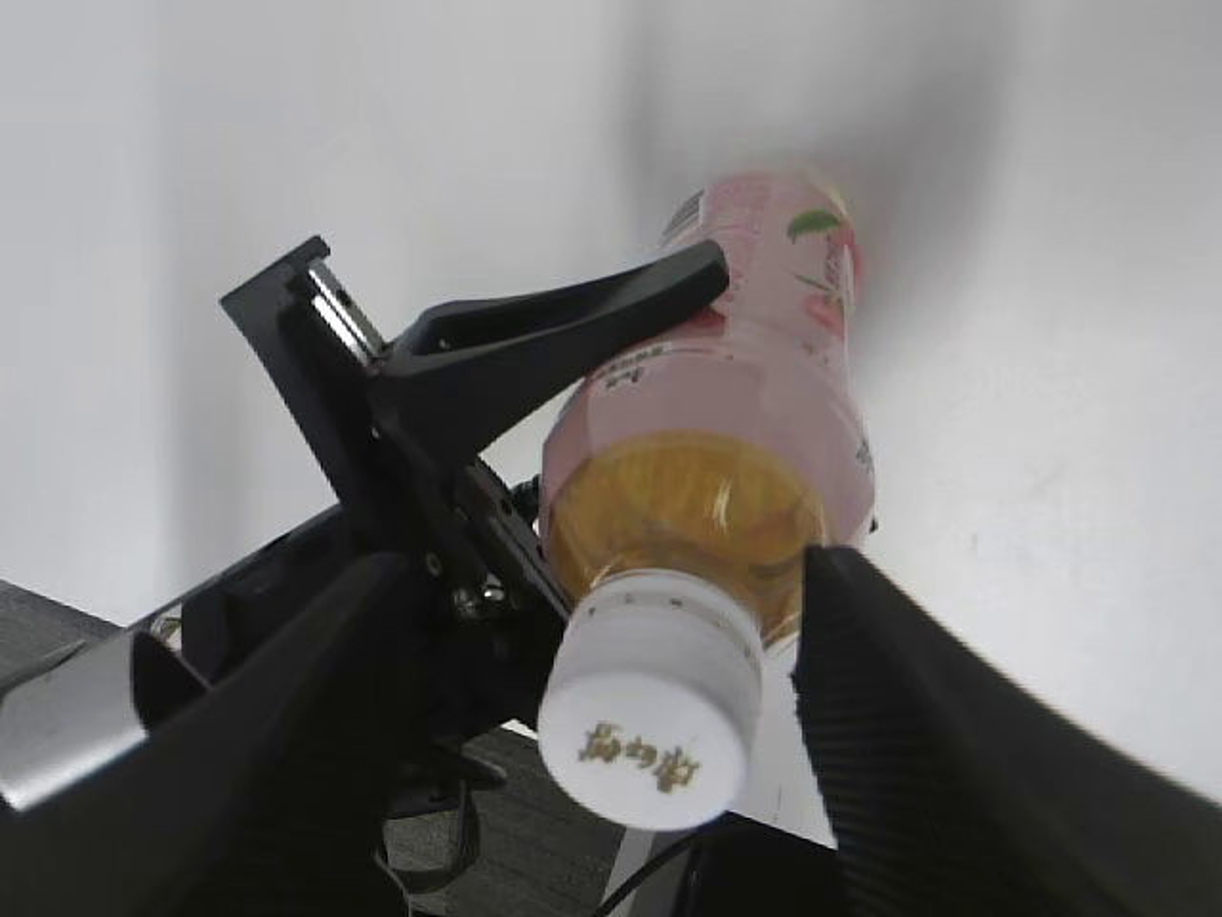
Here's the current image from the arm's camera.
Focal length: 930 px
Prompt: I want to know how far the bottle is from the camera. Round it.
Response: Maybe 5 in.

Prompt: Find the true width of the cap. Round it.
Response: Around 1 in across.

